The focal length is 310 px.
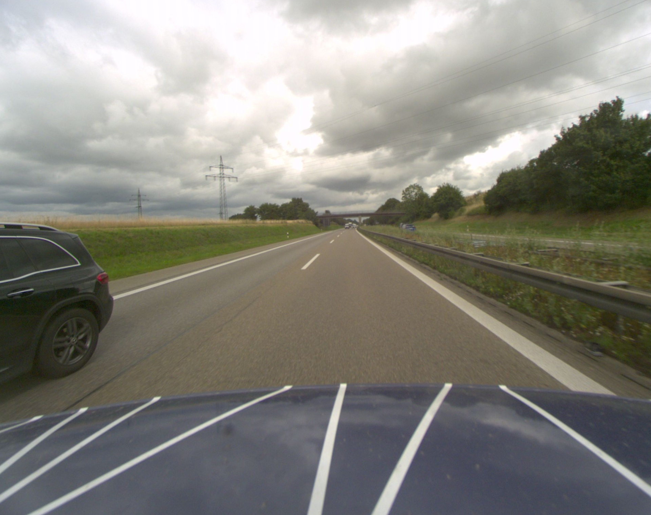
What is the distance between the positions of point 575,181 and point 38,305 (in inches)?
1293

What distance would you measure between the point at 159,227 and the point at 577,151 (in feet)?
110

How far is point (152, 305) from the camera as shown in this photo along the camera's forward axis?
7.46 metres

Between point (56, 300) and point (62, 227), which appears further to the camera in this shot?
point (62, 227)

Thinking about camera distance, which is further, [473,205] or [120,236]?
[473,205]

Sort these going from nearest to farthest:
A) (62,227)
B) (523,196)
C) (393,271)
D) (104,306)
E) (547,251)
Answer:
(104,306) < (547,251) < (393,271) < (62,227) < (523,196)

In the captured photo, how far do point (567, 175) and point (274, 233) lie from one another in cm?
3544

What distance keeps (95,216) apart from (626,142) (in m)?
36.6

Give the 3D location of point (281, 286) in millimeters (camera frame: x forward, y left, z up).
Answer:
(9001, 1218, -788)

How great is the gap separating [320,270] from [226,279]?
3.27m

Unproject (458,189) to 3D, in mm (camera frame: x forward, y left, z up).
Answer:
(64294, -28844, 14687)

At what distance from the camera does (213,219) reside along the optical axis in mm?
35028

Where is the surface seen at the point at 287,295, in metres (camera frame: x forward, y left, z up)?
(7.88, 0.92, -0.91)

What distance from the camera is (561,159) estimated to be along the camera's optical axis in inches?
1073

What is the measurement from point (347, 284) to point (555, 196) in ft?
108

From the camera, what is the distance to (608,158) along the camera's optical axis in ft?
69.6

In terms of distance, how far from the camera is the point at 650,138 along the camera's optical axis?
20374 millimetres

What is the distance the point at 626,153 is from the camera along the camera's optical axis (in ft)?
69.5

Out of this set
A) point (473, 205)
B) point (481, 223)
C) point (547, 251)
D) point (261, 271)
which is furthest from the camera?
point (473, 205)

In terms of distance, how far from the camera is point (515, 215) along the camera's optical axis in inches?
1504

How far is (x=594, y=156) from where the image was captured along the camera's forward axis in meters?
22.3

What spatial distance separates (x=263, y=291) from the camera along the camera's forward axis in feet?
27.4

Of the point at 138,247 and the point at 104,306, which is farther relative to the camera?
the point at 138,247
